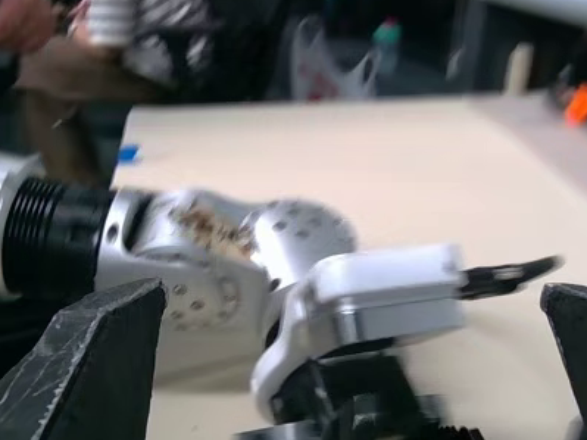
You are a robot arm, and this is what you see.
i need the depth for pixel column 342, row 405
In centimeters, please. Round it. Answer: 17 cm
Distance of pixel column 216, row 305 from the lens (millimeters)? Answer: 255 mm
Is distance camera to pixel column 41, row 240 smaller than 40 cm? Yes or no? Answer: yes
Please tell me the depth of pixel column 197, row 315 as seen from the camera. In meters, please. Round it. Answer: 0.26 m
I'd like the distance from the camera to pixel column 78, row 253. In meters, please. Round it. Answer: 0.24 m
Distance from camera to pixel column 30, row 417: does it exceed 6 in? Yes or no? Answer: no
